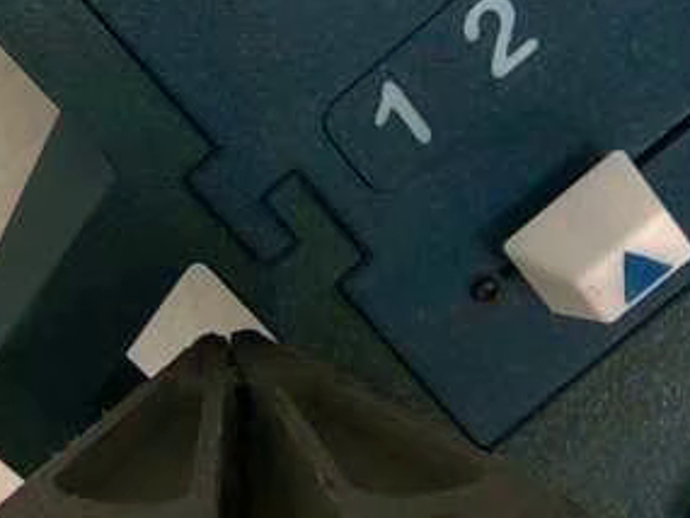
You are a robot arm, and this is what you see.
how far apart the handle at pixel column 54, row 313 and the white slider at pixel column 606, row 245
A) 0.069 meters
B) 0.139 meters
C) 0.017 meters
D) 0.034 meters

A

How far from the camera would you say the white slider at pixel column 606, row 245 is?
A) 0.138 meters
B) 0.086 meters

A

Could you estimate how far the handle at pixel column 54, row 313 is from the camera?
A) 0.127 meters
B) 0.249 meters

A

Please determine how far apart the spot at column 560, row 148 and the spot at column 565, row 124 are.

0.003 meters

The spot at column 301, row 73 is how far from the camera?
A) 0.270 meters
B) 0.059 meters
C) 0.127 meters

C

